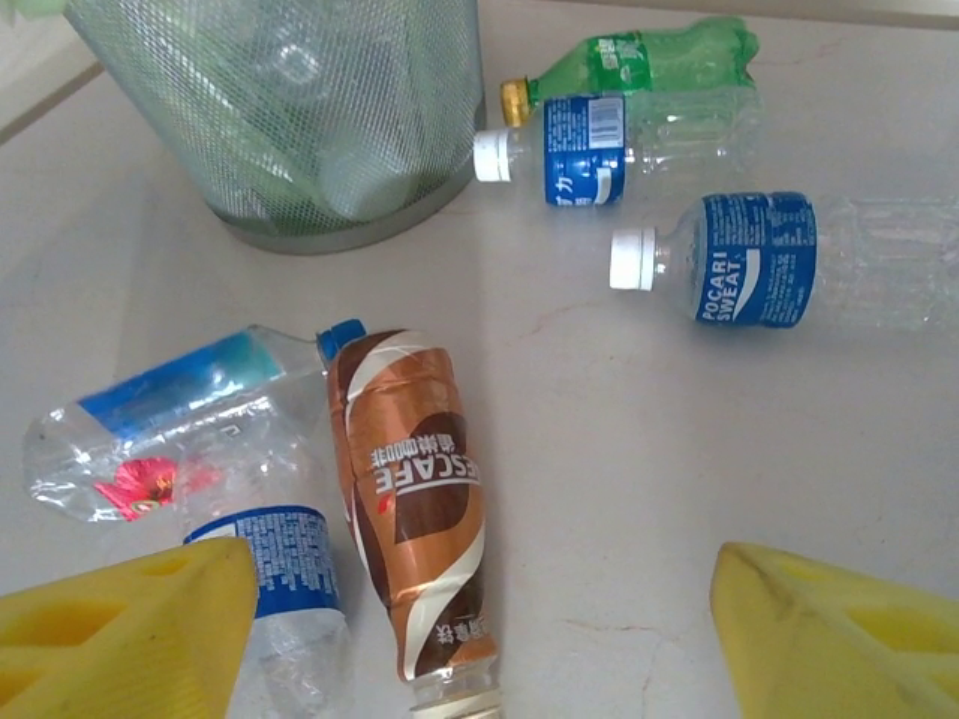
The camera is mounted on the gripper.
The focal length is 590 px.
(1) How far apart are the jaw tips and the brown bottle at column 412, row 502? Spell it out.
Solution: Thirteen centimetres.
